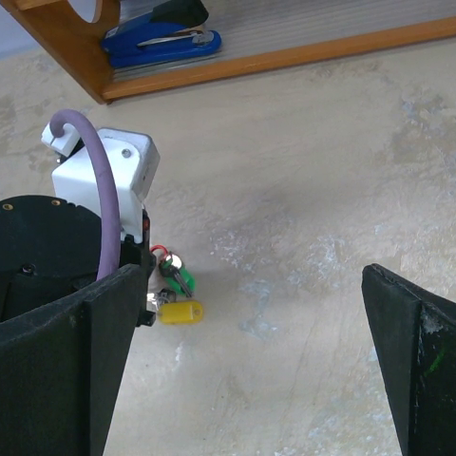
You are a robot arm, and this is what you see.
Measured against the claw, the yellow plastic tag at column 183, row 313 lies left.
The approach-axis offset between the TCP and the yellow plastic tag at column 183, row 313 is nine centimetres.
